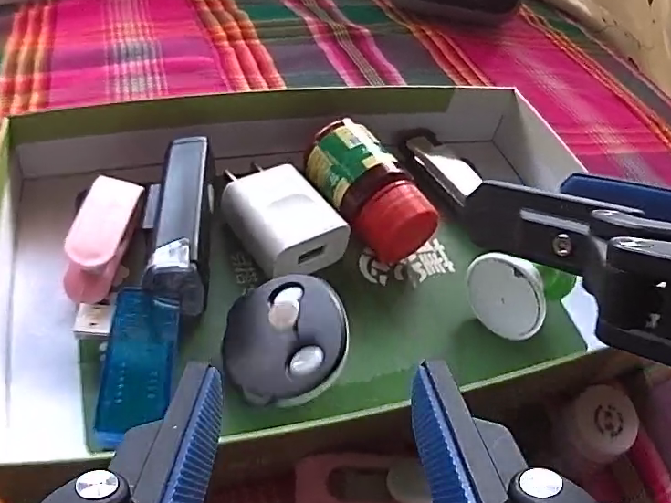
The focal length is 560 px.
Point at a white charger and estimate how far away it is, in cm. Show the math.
Pixel: (283, 218)
Edge pixels: (246, 175), (321, 268)
Apparent span = sqrt((321 - 246)**2 + (268 - 175)**2) = 119 px
Actual span ~ 4.5 cm
Depth = focal length * actual span / apparent span = 560 * 4.5 / 119 = 21.2 cm
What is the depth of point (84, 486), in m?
0.077
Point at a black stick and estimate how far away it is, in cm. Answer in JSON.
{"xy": [183, 209], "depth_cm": 19.0}
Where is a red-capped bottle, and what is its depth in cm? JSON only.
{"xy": [370, 186], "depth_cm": 21.3}
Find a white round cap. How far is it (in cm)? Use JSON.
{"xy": [602, 424], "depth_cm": 16.3}
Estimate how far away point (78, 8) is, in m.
0.348
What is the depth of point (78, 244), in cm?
17.5
